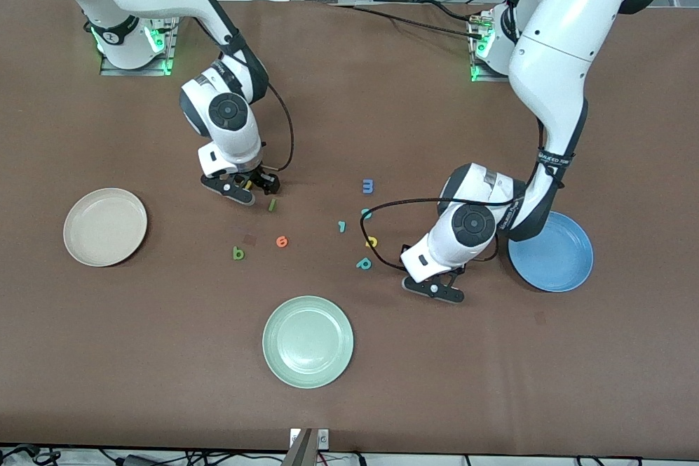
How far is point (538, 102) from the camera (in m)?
0.685
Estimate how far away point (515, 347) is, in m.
1.019
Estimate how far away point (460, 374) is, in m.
1.006
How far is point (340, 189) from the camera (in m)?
1.154
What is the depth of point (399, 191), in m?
1.151
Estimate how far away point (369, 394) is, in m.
0.997
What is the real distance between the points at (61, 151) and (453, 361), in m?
1.104
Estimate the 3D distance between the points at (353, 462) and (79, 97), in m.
1.145
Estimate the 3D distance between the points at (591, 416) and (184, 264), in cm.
96.5
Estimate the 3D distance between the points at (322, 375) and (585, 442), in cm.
56.9
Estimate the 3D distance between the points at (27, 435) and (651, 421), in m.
1.328
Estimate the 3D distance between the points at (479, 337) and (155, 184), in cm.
86.2
